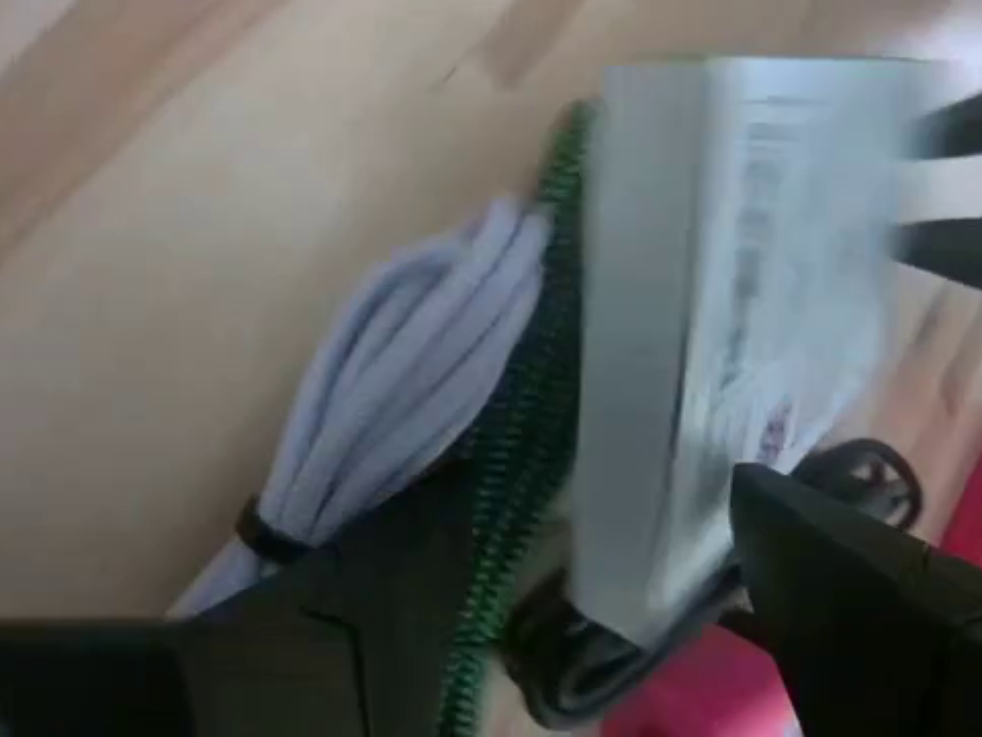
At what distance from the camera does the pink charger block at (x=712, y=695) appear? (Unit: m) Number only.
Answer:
0.152
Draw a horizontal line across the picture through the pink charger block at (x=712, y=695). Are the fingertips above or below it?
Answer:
above
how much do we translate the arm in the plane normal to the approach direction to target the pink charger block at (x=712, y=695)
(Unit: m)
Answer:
right: 0.029 / down: 0.068
